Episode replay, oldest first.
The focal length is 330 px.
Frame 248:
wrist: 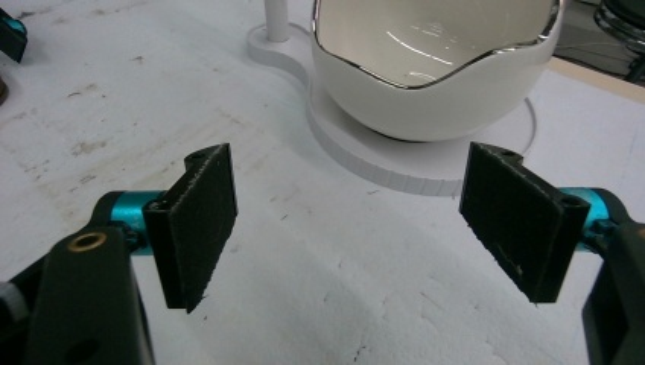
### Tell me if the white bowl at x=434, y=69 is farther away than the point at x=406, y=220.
Yes.

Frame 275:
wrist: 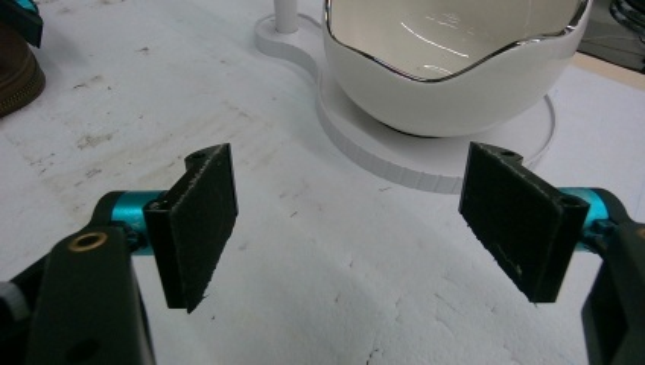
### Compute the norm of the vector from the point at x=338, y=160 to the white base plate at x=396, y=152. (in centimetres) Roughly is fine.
4

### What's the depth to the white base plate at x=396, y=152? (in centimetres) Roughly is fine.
20

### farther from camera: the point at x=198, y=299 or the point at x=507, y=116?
point at x=507, y=116

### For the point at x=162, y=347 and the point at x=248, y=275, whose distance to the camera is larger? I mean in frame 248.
point at x=248, y=275

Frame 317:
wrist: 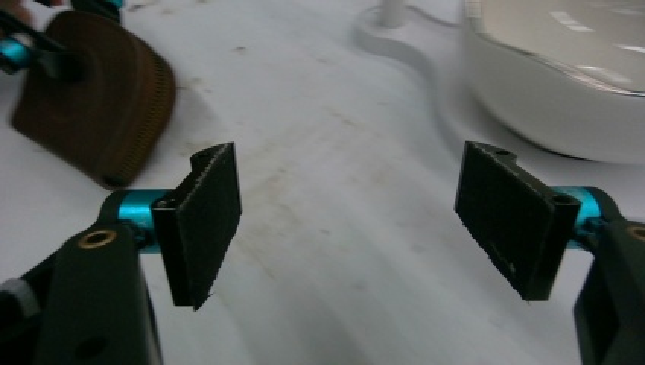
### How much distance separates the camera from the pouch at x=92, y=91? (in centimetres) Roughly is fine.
19

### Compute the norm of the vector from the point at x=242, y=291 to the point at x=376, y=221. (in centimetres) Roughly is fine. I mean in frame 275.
8

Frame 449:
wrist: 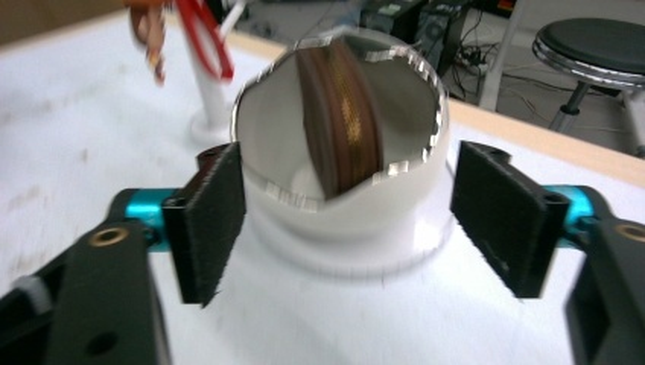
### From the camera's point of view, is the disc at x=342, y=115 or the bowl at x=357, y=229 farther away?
bowl

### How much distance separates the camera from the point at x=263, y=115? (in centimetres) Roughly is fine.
23

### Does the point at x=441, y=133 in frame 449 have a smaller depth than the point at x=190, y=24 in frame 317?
Yes.

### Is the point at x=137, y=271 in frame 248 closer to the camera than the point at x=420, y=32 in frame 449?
Yes.

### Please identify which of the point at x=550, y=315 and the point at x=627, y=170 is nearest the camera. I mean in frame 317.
point at x=550, y=315

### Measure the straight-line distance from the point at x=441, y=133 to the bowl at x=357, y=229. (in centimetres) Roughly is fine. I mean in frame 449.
7

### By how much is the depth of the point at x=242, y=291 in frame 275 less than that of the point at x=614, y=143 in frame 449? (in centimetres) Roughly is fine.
117

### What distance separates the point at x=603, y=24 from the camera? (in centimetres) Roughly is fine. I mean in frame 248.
75

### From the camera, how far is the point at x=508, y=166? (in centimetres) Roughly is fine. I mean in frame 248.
9

